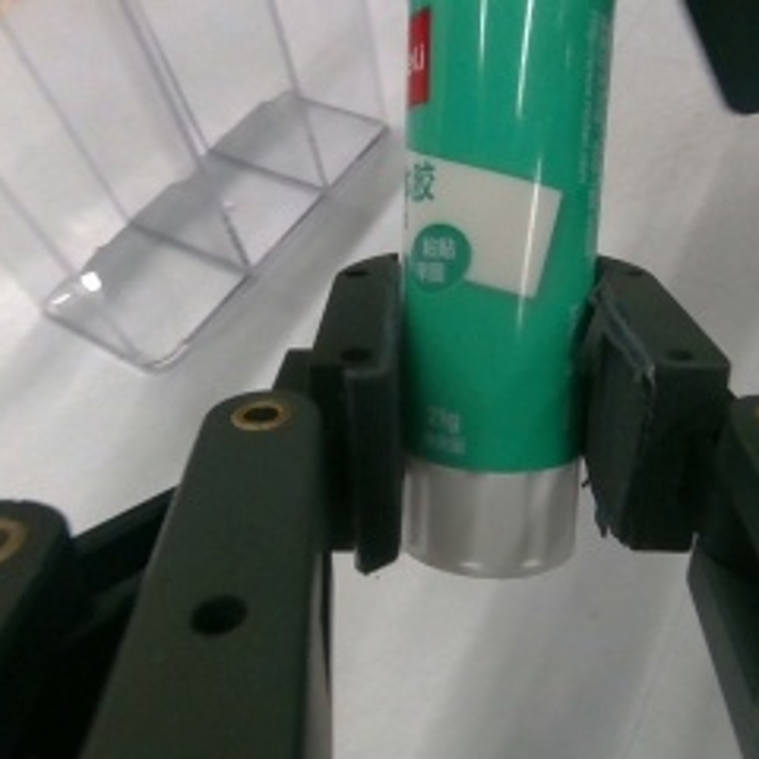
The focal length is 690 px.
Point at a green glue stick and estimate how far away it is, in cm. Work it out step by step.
Pixel: (507, 55)
Edge pixels: (407, 286), (590, 290)
Size in pixels = √((590 − 407)² + (290 − 286)²) = 183 px
True size ≈ 2.1 cm
Depth = focal length × true size / size in pixels = 690 × 2.1 / 183 = 7.9 cm
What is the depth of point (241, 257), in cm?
21.1
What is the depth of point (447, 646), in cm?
14.9
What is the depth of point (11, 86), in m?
0.133
